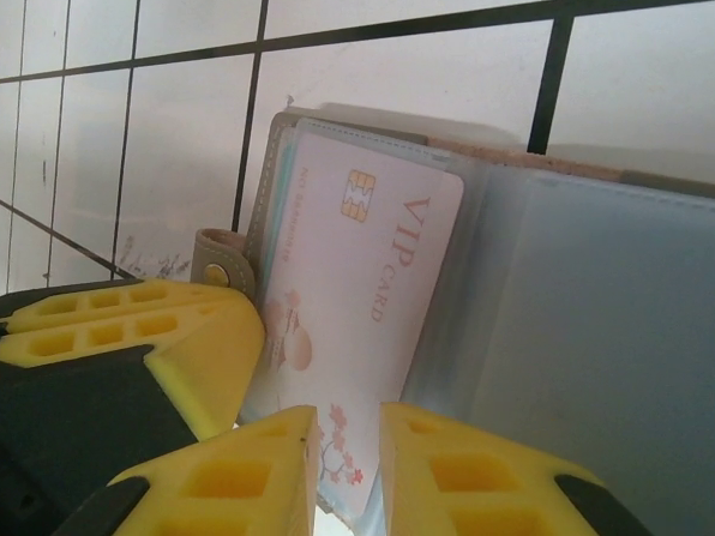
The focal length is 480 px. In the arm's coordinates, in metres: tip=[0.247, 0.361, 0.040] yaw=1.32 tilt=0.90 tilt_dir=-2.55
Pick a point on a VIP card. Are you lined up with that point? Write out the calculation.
VIP card: pixel (358, 262)
Going straight down, the gripper lands at: (428, 402)
Gap right in the picture: about -0.010 m
Gap up in the picture: about 0.035 m
Picture right, in the arm's axes = (cos(yaw), sin(yaw)) = (cos(1.32), sin(1.32)) = (0.248, 0.969)
Picture up, in the arm's axes = (-sin(yaw), cos(yaw)) = (-0.969, 0.248)
Move = gap right * picture right + gap up * picture up = -0.010 * (0.248, 0.969) + 0.035 * (-0.969, 0.248) = (-0.036, -0.001) m
Goal = tip + move = (0.247, 0.361) + (-0.036, -0.001) = (0.211, 0.360) m
Length of the move = sqrt((-0.036)^2 + (-0.001)^2) = 0.036 m
Lined up (within 0.02 m)? 0.036 >= 0.02, so no
